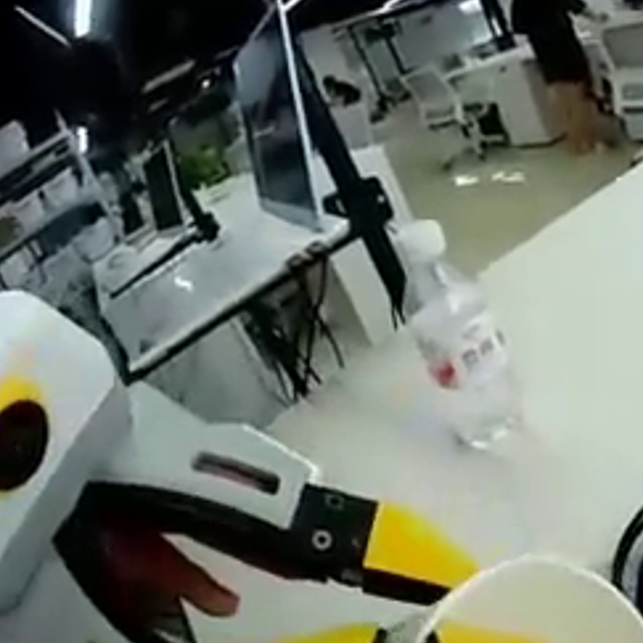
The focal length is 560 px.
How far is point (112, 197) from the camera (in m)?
4.181
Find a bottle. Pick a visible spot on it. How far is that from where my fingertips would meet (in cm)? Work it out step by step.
Where the fingertips would meet: pixel (433, 602), depth ~ 12.8 cm
Bottle: pixel (453, 329), depth ~ 36.3 cm
Forward = object depth - fingertip depth = 36.3 - 12.8 = 23.5 cm
Right of the fingertips ~ 3.2 cm
Down from the fingertips ~ -8.5 cm
Total distance = sqrt(forward**2 + right**2 + down**2) = sqrt(23.5**2 + 3.2**2 + (-8.5)**2) = 25.2 cm
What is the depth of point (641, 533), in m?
0.278
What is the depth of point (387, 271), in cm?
75.8
